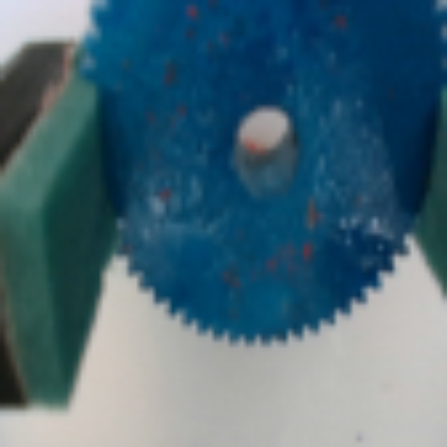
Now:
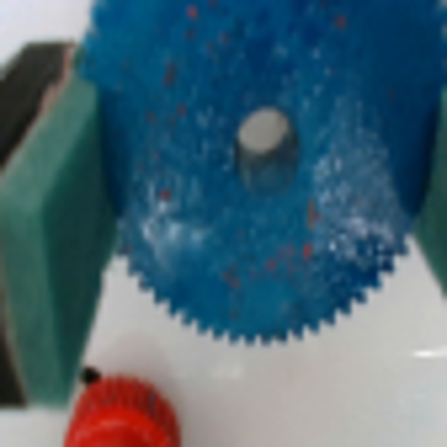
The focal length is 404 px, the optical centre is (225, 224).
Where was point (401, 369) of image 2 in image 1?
[419, 391]
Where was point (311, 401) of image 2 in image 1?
[338, 425]
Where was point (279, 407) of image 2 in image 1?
[308, 432]
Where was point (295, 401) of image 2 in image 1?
[323, 426]
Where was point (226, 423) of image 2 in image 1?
out of view
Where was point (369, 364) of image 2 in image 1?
[391, 389]
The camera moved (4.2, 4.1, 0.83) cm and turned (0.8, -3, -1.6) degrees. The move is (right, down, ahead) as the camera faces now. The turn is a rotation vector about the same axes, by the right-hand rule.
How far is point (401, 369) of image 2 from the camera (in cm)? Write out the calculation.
In image 1: (419, 391)
Lens distortion: too large to triangulate
Estimated depth ≈ 31.8 cm
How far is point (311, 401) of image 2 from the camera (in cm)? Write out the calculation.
In image 1: (338, 425)
Lens distortion: too large to triangulate
Estimated depth ≈ 32.1 cm
